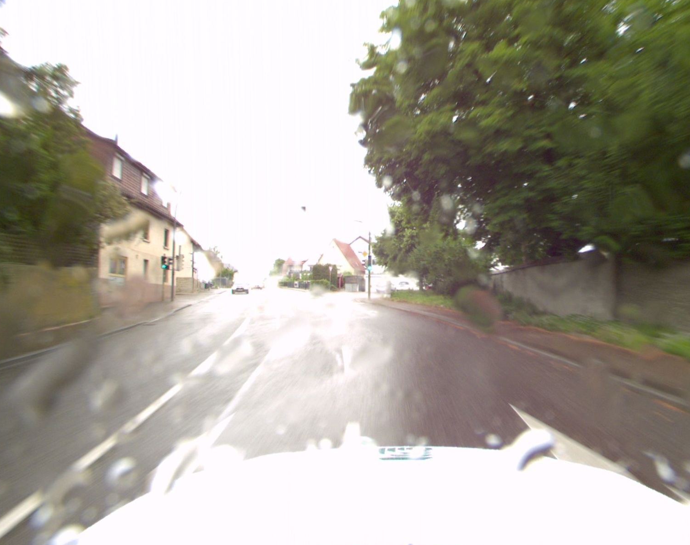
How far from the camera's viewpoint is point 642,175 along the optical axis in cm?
816

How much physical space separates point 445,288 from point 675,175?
18.5 m

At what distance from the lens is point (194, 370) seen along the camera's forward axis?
8.03m

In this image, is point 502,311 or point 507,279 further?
point 507,279

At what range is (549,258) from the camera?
1632cm

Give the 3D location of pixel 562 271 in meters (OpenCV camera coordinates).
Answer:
(7.73, -0.03, 14.93)

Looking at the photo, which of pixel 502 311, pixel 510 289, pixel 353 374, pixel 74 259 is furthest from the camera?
pixel 510 289

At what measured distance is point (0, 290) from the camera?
12883mm

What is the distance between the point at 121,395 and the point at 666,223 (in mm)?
9781

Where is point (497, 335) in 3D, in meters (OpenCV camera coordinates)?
(3.91, 1.56, 10.81)

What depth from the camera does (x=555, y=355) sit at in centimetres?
784

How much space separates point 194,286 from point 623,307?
4890 centimetres

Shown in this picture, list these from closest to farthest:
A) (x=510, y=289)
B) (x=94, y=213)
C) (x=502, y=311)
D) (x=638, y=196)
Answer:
(x=638, y=196) < (x=502, y=311) < (x=94, y=213) < (x=510, y=289)

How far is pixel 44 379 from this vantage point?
7.74m

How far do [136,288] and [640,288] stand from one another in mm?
26362

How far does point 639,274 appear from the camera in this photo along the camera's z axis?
412 inches

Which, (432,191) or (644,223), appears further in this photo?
(432,191)

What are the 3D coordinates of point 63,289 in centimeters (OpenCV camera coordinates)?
(-947, 58, 1632)

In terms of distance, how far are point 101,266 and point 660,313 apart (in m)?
23.9

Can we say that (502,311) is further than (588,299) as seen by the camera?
Yes

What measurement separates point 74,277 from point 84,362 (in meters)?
9.41

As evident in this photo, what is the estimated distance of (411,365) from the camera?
7.65 m

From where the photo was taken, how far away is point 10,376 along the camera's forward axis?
26.7 feet
